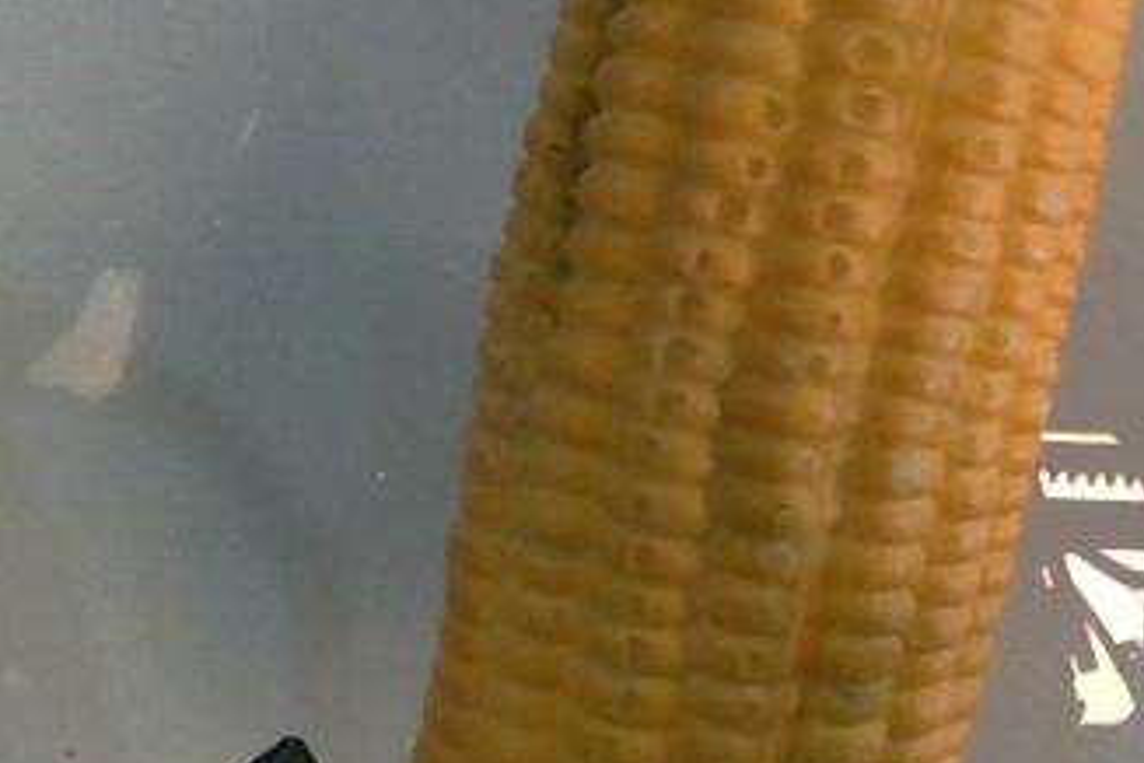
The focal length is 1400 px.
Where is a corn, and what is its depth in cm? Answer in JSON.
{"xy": [806, 176], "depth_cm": 9.7}
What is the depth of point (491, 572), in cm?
11.0
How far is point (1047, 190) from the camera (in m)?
0.105
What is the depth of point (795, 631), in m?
0.105
